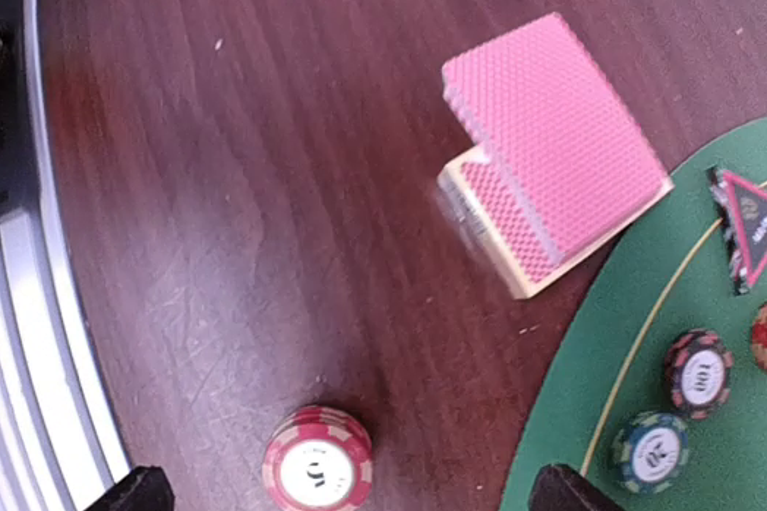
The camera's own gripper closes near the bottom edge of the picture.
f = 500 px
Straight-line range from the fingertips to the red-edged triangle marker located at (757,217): 0.248 metres.
